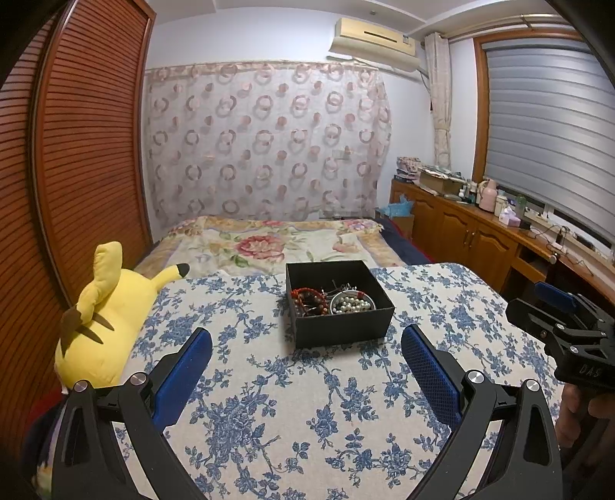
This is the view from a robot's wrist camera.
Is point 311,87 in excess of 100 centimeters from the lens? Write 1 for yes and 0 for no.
1
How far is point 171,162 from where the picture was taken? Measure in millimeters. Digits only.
1748
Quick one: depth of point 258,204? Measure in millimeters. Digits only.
2117
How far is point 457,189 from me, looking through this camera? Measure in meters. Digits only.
1.603
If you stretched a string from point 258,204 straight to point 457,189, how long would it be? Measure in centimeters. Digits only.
177.2
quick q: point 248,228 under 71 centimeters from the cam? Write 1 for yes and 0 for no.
0
